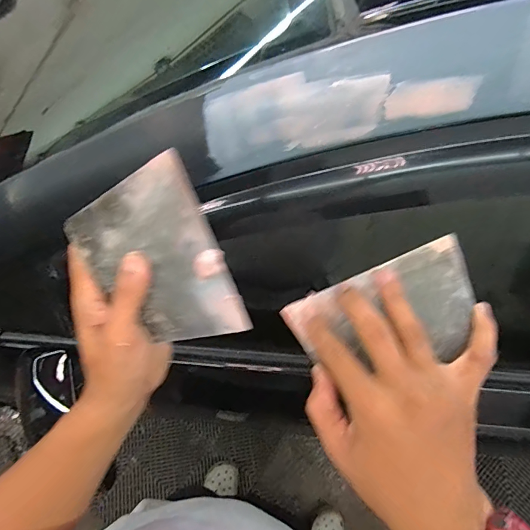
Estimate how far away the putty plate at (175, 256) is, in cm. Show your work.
Edge pixels: (164, 151), (244, 332)
Physical size ≈ 15.5 cm
Size in the image = √((244 − 164)² + (332 − 151)²) = 198 px
Focal length ≈ 390 px
Distance = focal length × physical size / size in the image = 390 × 15.5 / 198 = 30.5 cm
